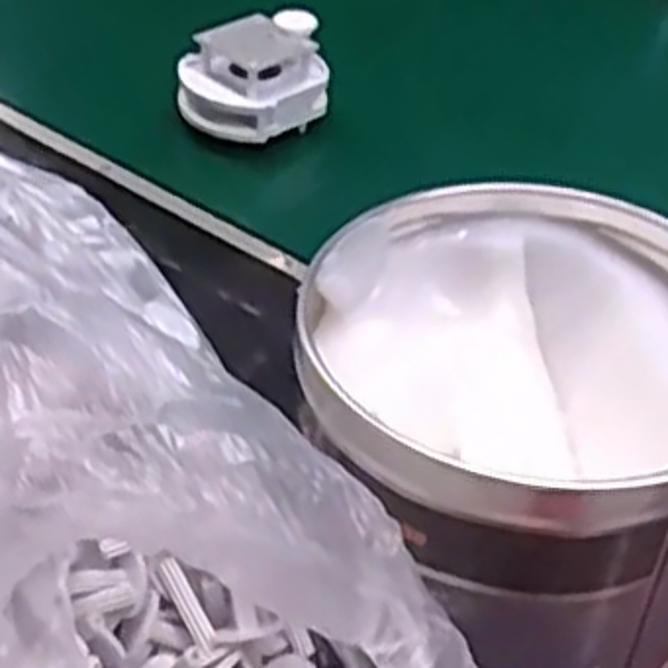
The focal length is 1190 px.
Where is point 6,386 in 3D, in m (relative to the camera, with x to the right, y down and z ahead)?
(-0.077, 0.013, 0.280)

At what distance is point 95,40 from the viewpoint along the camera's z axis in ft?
5.30

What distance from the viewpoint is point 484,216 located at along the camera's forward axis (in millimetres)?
370

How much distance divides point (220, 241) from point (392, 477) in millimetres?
253

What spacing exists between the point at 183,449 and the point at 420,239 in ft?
0.44

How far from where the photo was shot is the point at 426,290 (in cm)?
37.0

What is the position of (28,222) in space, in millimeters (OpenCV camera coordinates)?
(-87, -32, 340)

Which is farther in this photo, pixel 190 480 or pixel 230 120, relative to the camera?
pixel 230 120

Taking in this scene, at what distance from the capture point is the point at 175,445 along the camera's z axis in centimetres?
26.5

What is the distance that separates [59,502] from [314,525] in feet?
0.19

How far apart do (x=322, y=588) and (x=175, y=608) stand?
7.8 cm

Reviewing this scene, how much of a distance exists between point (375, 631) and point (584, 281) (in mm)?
145

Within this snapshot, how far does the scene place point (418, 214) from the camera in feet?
1.19

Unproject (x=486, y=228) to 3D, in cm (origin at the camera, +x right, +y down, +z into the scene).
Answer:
(4.7, -3.3, 37.1)

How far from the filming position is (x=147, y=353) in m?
0.30

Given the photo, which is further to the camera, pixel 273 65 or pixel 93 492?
pixel 273 65

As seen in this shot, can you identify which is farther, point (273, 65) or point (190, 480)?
point (273, 65)

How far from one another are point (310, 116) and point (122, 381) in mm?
315

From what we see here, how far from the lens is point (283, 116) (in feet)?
1.84

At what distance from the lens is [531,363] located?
37.7 centimetres

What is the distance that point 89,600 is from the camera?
1.041ft
